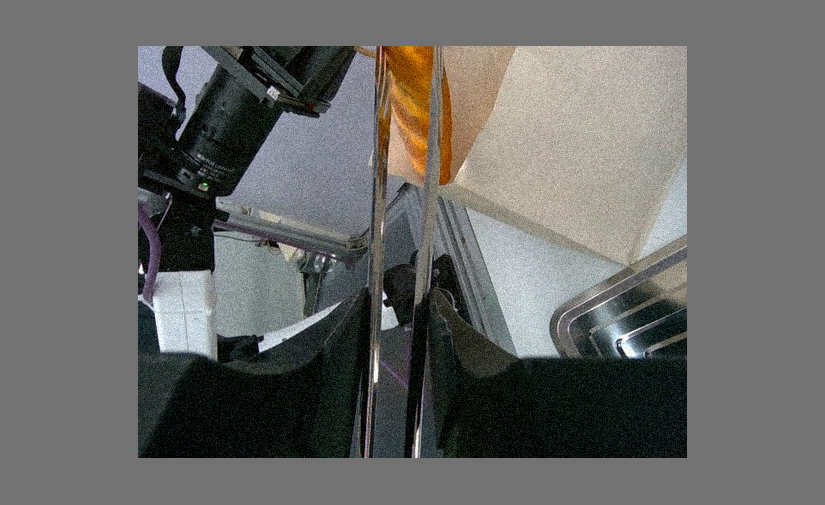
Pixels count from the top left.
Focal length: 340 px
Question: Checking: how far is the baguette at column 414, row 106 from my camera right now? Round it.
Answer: 0.16 m

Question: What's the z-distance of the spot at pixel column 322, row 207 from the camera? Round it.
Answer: 0.78 m

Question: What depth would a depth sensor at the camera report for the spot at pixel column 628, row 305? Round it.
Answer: 0.39 m

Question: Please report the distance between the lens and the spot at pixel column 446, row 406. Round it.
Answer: 0.07 m

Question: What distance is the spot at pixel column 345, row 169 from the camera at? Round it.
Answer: 0.69 m

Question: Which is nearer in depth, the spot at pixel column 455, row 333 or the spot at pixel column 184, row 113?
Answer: the spot at pixel column 455, row 333

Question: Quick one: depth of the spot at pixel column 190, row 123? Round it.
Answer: 0.27 m

